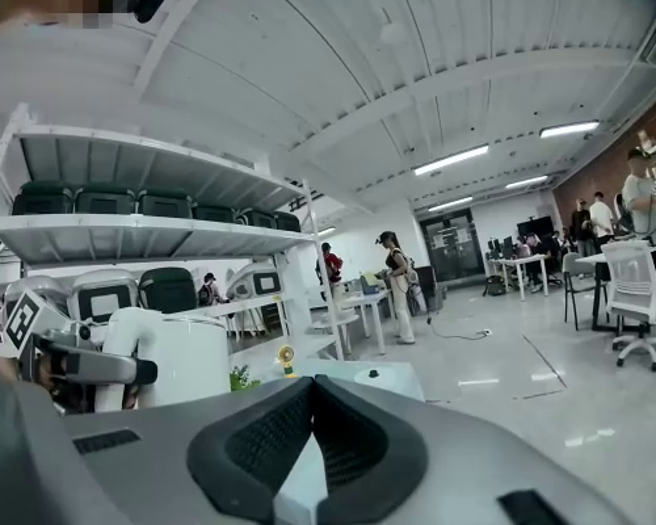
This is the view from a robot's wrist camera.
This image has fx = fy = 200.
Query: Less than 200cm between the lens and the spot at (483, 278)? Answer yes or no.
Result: no
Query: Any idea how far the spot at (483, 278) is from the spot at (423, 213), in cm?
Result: about 253cm
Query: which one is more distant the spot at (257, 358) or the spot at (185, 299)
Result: the spot at (257, 358)
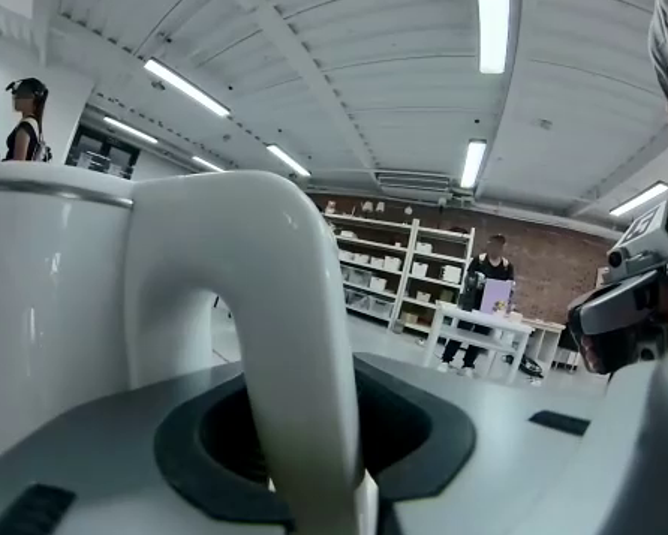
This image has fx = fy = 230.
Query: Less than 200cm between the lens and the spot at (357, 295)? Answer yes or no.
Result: no
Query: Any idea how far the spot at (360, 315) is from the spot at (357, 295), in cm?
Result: about 42cm
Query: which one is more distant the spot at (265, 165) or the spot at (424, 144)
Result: the spot at (265, 165)
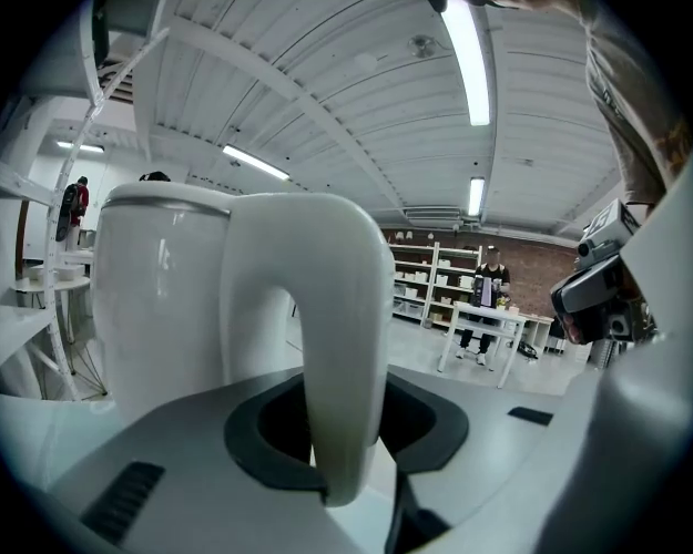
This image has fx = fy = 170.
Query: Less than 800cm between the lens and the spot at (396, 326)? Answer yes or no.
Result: yes
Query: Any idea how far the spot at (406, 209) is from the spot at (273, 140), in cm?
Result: about 326cm
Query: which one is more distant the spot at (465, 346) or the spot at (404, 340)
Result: the spot at (404, 340)
